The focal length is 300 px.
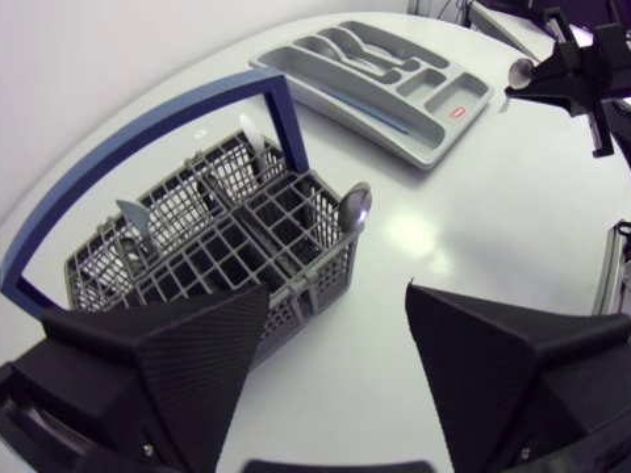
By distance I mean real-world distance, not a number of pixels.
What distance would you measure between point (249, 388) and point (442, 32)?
89.0 centimetres

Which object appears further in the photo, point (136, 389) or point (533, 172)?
point (533, 172)

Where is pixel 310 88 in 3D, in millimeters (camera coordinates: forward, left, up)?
(390, 9, 211)

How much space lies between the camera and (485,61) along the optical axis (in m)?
0.54

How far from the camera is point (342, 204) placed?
188 millimetres

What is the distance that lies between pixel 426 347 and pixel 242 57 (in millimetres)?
674

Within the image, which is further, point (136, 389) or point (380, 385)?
point (380, 385)

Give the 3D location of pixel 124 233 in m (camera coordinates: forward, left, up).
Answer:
(0.202, 0.152, 0.000)

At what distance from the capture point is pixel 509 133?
0.40 metres

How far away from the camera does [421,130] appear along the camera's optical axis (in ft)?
1.29

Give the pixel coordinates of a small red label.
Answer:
[458,112]

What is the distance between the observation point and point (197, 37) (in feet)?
1.77

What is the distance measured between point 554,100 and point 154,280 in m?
0.38

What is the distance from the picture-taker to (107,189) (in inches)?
15.38

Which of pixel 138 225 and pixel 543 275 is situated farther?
pixel 543 275

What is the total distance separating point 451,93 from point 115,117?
67.6 centimetres

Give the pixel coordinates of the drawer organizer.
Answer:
[324,95]

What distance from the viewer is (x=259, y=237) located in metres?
0.20

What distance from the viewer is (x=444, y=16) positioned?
98.9cm
